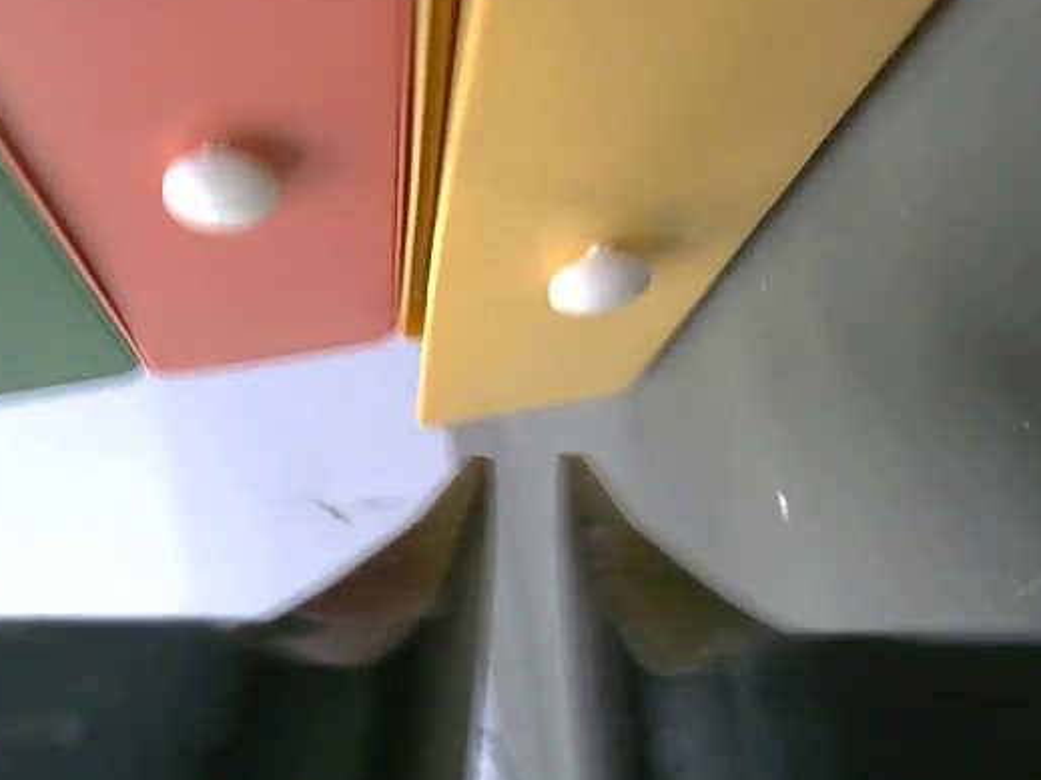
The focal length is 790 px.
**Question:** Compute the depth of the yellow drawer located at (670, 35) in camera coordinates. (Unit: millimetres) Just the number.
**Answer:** 109

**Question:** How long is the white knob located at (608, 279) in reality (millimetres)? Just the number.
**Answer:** 20

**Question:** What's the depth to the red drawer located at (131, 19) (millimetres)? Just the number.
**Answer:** 123

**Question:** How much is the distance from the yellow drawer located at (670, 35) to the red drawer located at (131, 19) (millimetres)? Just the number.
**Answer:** 84

